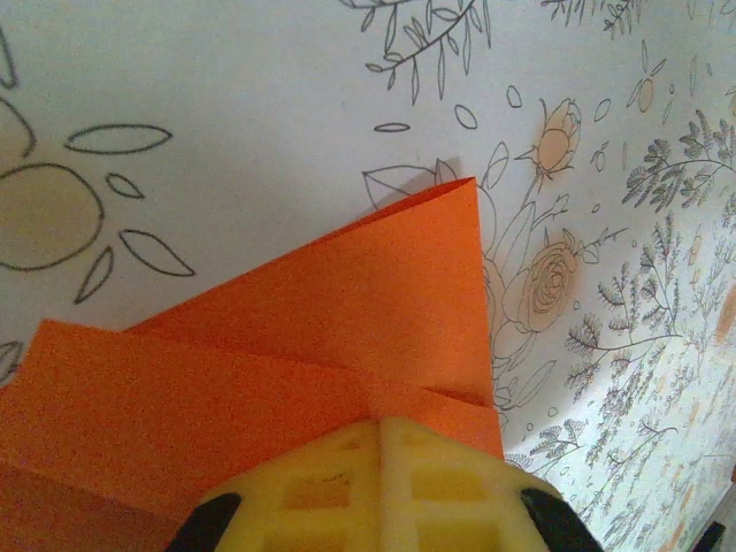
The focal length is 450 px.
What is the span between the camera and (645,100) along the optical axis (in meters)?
0.133

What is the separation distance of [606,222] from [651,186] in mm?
30

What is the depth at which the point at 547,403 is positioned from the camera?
0.143m

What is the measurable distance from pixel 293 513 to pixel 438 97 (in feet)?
0.235

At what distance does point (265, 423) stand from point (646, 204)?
0.145 metres

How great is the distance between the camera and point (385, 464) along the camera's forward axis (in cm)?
7.0

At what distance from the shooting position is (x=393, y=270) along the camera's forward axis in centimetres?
8.3

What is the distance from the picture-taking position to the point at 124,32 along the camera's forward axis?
50mm

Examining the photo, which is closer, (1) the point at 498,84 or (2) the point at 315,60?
(2) the point at 315,60

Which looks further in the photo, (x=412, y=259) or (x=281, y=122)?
(x=412, y=259)

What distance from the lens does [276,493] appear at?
0.212 feet

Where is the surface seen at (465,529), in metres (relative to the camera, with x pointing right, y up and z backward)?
(0.012, -0.033, -0.058)

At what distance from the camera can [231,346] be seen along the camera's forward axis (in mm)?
68

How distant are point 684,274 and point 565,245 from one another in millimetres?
113

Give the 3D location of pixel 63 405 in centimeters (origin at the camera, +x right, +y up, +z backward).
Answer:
(-3.8, -1.6, -5.5)

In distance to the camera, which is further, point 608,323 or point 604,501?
point 604,501

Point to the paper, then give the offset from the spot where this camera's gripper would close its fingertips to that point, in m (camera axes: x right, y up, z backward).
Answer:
(344, 311), offset (-0.007, 0.028, 0.015)

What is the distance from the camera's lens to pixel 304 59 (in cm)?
6.4
